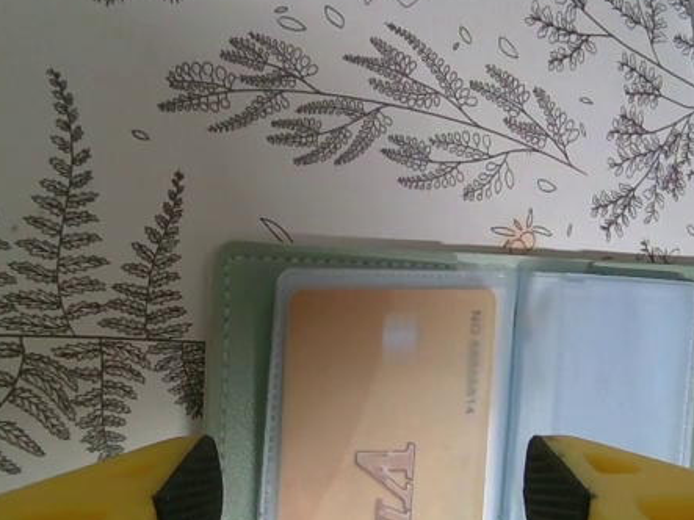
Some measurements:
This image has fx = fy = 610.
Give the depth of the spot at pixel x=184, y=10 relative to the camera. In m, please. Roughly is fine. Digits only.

0.12

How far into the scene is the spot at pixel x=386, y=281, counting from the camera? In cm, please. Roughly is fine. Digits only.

14

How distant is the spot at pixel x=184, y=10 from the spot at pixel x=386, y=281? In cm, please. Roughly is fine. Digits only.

7

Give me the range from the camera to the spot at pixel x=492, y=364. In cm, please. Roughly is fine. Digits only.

15

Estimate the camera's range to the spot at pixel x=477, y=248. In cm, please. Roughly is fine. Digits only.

15

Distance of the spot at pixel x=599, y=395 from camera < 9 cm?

No

